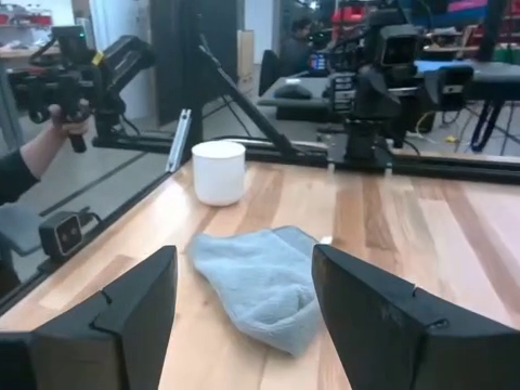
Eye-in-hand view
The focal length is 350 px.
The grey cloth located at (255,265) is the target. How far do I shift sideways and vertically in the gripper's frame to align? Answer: 1.5 inches to the right / 6.3 inches down
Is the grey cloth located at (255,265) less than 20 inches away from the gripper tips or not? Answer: Yes
